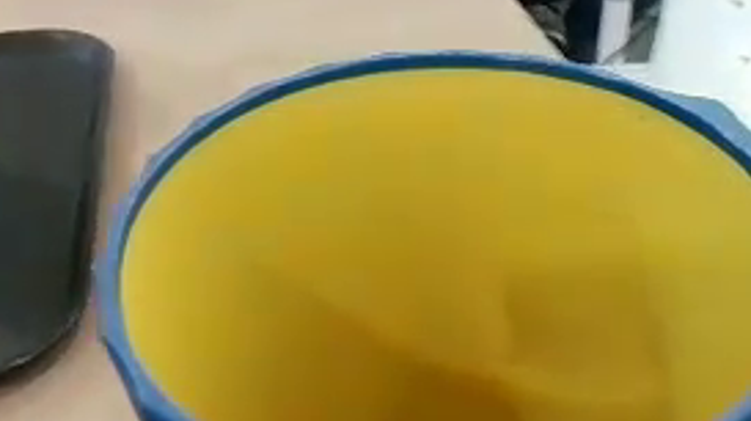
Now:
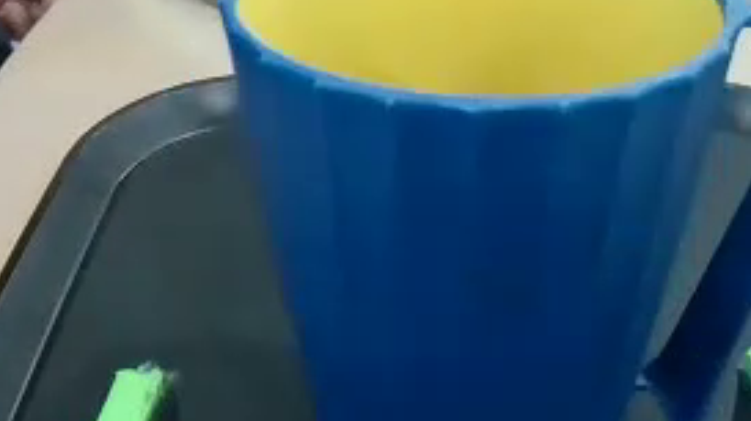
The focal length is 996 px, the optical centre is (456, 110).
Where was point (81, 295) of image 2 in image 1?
out of view
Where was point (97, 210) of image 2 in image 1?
out of view
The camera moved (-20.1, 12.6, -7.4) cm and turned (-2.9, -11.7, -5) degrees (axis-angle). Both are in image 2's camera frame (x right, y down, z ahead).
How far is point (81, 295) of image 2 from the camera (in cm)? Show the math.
Same point in image 1: out of view, so can't triangulate
Depth by eye ≈ 25.3 cm
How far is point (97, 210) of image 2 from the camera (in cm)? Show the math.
Same point in image 1: out of view, so can't triangulate
Depth by eye ≈ 28.8 cm
